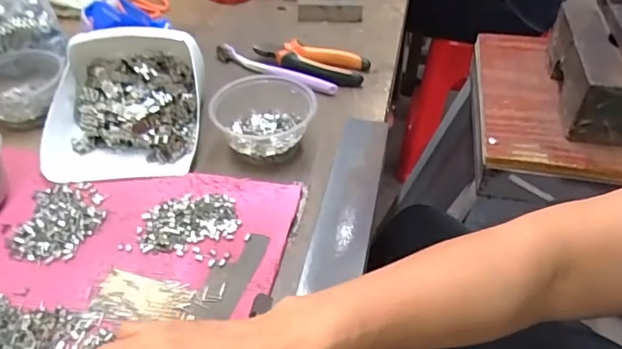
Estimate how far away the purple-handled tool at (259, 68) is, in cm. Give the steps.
Opposite edges: (216, 50), (337, 91)
Real span across the view ~ 16.3 cm
Apparent span = sqrt((337 - 216)**2 + (91 - 50)**2) = 128 px
Focal length ~ 500 px
Depth = focal length * real span / apparent span = 500 * 16.3 / 128 = 63.7 cm
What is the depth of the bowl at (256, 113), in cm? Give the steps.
Opposite edges: (208, 109), (317, 109)
Real span across the view ~ 11.5 cm
Apparent span = 317 - 208 = 109 px
Depth = focal length * real span / apparent span = 500 * 11.5 / 109 = 52.8 cm
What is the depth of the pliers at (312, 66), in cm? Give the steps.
Opposite edges: (253, 45), (363, 77)
Real span across the view ~ 14.6 cm
Apparent span = sqrt((363 - 253)**2 + (77 - 45)**2) = 115 px
Depth = focal length * real span / apparent span = 500 * 14.6 / 115 = 63.5 cm
